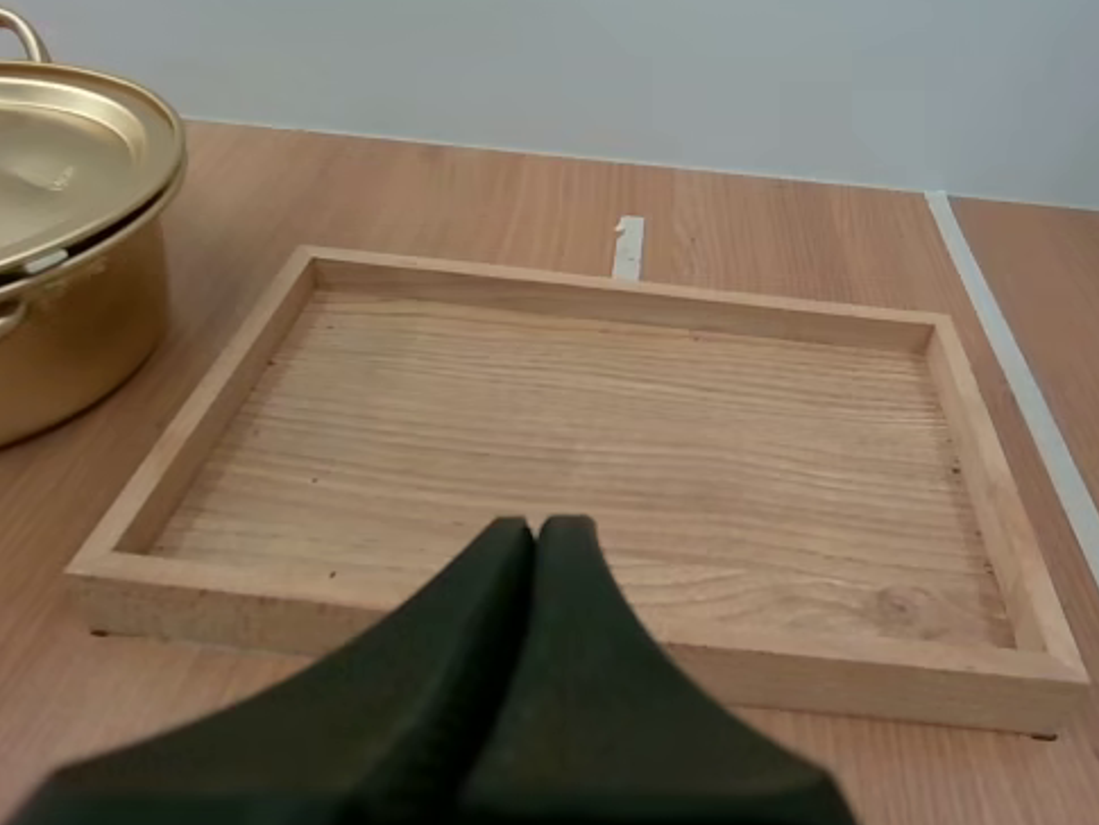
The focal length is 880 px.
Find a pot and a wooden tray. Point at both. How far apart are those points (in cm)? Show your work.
Pot: at (48, 164), depth ~ 29.0 cm
Wooden tray: at (787, 470), depth ~ 29.2 cm
Difference in the image plane ~ 26.6 cm
Depth difference = 29.2 - 29.0 = 0.2 cm
Straight-line distance = sqrt(difference in the image plane**2 + depth difference**2) = sqrt(26.6**2 + 0.2**2) = 26.6 cm
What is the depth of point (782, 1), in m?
0.42
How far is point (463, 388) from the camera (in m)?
0.31
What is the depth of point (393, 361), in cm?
31.8
